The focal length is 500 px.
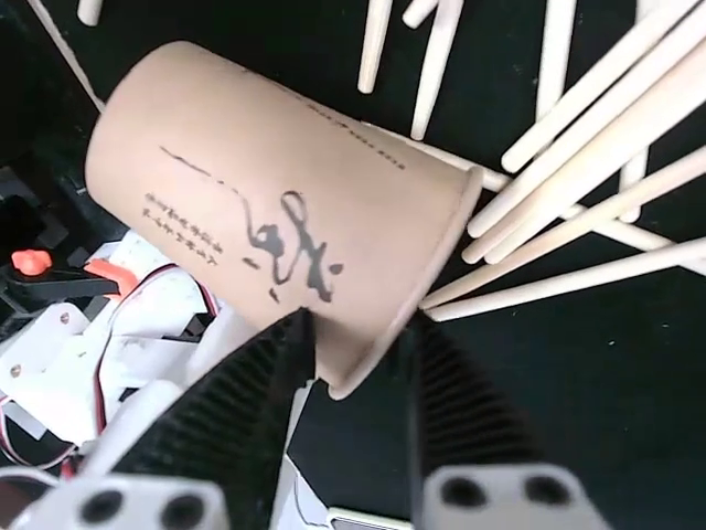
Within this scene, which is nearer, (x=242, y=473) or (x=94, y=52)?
(x=242, y=473)

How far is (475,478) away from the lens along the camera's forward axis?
7.9 centimetres

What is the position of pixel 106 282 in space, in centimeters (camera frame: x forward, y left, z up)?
(20.4, 9.7, -1.0)

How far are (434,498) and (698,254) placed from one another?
0.372ft

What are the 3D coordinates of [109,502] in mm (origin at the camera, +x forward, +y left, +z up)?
(75, 35, -37)

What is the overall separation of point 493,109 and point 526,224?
3.5 centimetres

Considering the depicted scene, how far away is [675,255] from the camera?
0.469 ft

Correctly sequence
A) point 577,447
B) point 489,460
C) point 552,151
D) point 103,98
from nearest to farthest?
1. point 489,460
2. point 552,151
3. point 103,98
4. point 577,447

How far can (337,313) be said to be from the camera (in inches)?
4.85

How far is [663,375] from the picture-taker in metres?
0.18

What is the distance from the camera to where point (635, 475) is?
222 mm

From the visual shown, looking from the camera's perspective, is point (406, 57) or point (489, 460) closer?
point (489, 460)

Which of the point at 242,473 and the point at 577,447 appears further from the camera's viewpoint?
the point at 577,447

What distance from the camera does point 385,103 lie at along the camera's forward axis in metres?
0.14

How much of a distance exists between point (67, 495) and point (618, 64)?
13.8 cm

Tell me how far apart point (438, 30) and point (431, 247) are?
0.181ft

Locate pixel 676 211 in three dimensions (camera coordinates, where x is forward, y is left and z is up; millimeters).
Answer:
(140, -92, 13)

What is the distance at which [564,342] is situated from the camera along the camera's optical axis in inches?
7.24

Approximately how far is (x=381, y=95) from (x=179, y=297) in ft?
0.41

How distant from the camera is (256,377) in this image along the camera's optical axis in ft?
0.35

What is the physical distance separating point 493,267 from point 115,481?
12.6cm

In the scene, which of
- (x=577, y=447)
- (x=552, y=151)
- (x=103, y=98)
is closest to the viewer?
(x=552, y=151)

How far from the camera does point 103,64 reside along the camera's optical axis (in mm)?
161
